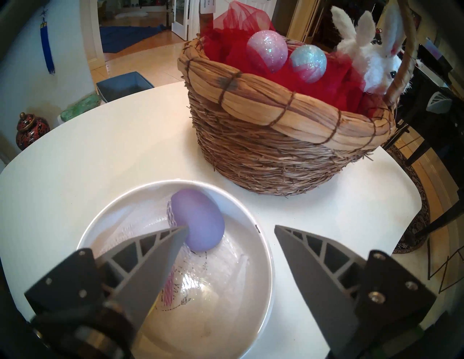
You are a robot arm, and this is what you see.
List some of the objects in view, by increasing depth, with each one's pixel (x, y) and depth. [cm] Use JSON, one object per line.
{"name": "purple egg", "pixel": [191, 208], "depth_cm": 13.1}
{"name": "brown wicker basket", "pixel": [264, 137], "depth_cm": 13.4}
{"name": "glittery egg", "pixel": [267, 49], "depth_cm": 14.1}
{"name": "white bowl", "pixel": [141, 210], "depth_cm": 14.5}
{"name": "white plush bunny", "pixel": [378, 64], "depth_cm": 14.7}
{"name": "glittery egg", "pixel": [309, 62], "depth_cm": 15.7}
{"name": "red tulle fabric", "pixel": [226, 39], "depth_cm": 17.8}
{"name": "blue storage bin", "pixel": [110, 89], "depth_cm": 116.3}
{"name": "blue rug", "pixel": [114, 39], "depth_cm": 246.2}

